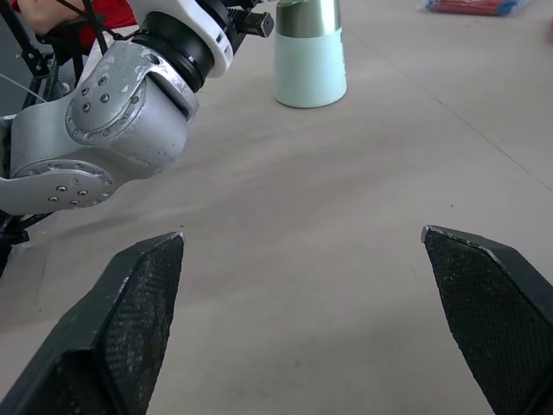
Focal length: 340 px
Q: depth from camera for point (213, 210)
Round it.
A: about 25 cm
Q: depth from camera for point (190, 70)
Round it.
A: about 20 cm
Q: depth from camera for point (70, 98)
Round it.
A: about 19 cm
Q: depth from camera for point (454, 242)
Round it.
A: about 9 cm
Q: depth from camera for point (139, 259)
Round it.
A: about 7 cm
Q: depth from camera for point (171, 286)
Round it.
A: about 9 cm
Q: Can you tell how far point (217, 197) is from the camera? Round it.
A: about 26 cm
